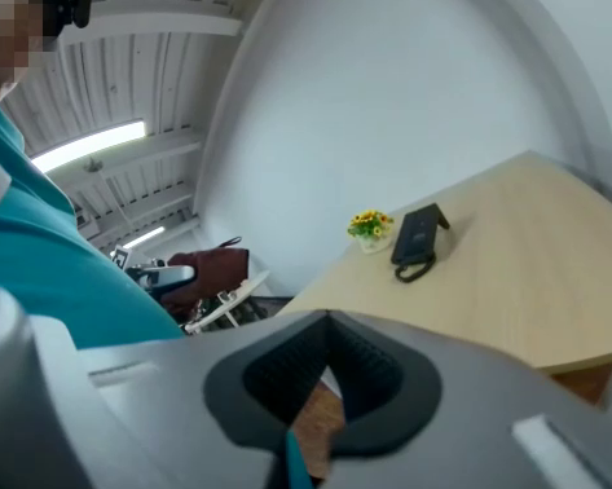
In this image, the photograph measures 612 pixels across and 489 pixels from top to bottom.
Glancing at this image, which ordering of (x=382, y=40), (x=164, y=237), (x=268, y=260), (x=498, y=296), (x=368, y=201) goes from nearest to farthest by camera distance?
(x=498, y=296) < (x=382, y=40) < (x=368, y=201) < (x=268, y=260) < (x=164, y=237)

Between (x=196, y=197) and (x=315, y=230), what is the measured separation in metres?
2.919

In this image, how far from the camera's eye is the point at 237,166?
215.2 centimetres

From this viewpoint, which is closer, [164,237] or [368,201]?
[368,201]

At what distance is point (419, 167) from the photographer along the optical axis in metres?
0.910

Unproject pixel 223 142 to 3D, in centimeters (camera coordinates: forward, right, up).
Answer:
(210.3, -103.3, 120.0)

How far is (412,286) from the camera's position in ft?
1.351

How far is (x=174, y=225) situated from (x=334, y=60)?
17.353 ft

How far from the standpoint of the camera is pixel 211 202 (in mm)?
3261

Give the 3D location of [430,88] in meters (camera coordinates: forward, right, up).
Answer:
(0.651, 0.594, 0.749)

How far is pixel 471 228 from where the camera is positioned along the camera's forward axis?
422 millimetres

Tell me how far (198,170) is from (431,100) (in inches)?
125.63

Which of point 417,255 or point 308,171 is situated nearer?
point 417,255

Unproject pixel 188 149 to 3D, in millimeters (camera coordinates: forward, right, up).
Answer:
(2247, -1610, 1219)

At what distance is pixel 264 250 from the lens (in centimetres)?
274.7

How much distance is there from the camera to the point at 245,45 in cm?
109.1

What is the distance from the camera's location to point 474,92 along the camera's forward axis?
525 mm

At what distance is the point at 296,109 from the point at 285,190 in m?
0.752

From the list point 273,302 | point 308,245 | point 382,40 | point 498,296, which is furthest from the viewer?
point 273,302

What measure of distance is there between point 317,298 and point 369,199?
848 millimetres

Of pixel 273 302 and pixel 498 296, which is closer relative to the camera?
pixel 498 296

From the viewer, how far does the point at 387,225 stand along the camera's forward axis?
66.2cm

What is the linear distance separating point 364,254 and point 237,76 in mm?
1922
